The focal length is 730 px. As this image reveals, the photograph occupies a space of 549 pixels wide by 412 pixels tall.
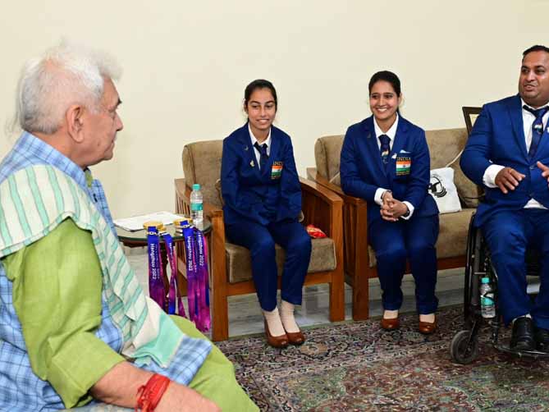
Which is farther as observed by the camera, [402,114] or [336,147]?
[402,114]

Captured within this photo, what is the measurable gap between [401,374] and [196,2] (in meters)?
2.57

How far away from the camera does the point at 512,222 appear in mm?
3118

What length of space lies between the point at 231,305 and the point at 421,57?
85.0 inches

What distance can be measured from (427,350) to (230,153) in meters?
1.30

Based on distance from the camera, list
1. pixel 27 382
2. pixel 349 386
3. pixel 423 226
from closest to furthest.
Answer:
pixel 27 382 < pixel 349 386 < pixel 423 226

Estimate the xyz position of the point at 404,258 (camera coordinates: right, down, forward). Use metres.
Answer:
(0.61, 0.25, 3.41)

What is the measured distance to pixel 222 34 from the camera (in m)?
4.45

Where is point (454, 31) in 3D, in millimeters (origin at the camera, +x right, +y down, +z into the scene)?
(1206, -1171, 4849)

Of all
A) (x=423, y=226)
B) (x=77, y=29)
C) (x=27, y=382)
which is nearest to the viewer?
(x=27, y=382)

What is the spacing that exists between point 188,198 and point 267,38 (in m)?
1.41

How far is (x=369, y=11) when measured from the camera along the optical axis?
466 cm

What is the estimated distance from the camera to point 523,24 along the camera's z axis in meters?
4.98

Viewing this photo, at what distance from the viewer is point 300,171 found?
15.7 feet

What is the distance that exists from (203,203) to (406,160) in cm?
102

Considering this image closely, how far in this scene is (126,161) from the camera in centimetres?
448

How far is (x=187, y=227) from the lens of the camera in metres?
3.11

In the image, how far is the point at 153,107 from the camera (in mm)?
4445

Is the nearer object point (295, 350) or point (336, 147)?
point (295, 350)

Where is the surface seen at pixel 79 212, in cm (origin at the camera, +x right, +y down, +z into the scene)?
(-38, 1, 143)

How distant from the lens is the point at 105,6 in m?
4.25

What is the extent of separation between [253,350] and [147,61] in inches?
78.3

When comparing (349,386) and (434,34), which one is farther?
(434,34)
